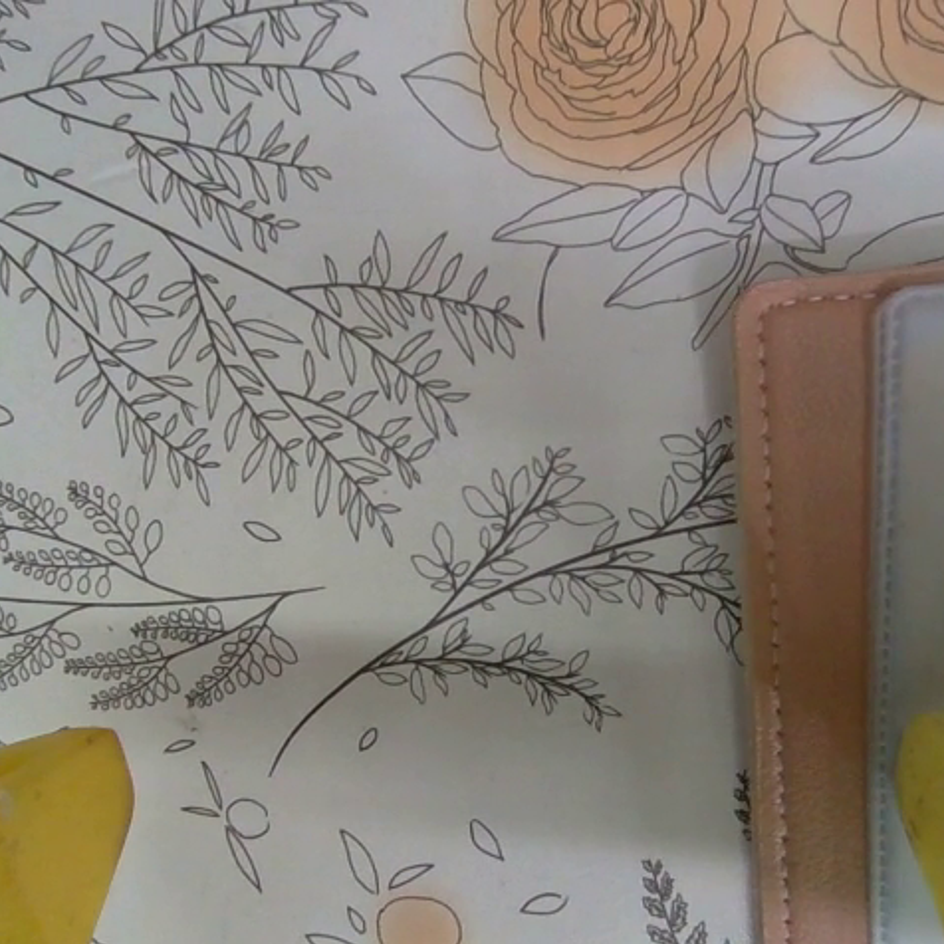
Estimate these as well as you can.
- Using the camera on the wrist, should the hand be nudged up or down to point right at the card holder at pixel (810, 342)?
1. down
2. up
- 2. up
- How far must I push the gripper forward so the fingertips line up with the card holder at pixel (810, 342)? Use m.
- 0.021 m
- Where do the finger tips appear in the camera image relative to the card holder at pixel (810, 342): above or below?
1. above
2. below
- 2. below
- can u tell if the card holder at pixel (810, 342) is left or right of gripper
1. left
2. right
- 2. right
